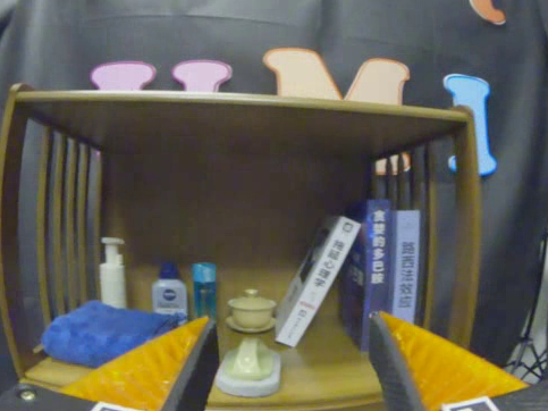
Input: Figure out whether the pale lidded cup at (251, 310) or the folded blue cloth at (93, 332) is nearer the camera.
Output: The folded blue cloth
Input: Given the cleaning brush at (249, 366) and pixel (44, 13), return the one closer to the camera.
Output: The cleaning brush at (249, 366)
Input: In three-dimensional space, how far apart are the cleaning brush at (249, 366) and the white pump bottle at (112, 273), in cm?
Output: 31.4 cm
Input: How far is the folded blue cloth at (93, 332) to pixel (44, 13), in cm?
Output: 83.8 cm
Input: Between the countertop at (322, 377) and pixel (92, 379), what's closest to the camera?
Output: Pixel (92, 379)
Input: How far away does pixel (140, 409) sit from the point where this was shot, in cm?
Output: 8.1 cm
